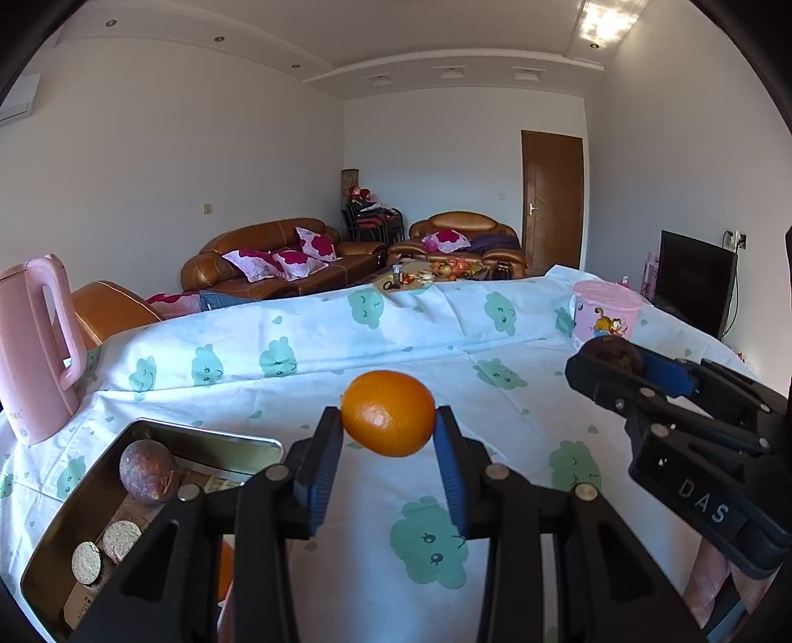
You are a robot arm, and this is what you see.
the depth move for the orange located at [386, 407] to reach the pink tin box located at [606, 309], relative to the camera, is farther
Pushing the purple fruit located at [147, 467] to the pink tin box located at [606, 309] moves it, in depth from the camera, farther
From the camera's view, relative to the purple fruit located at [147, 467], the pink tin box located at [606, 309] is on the right.
